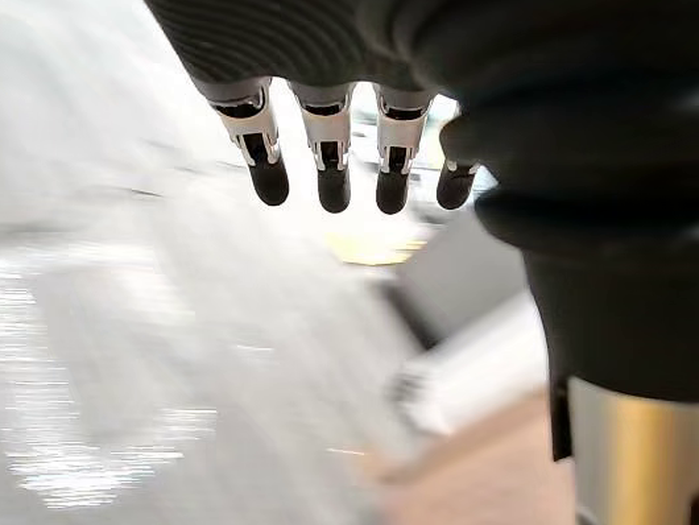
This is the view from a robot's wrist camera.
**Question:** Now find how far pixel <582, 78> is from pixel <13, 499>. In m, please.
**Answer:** 0.692m

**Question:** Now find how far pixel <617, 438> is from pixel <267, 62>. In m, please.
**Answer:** 0.097m

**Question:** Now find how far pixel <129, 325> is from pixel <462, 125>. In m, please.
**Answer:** 0.818m

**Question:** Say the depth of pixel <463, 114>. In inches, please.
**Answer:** 2.5in

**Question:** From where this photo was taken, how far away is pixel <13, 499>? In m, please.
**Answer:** 0.496m

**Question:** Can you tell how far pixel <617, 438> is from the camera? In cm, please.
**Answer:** 5.4cm

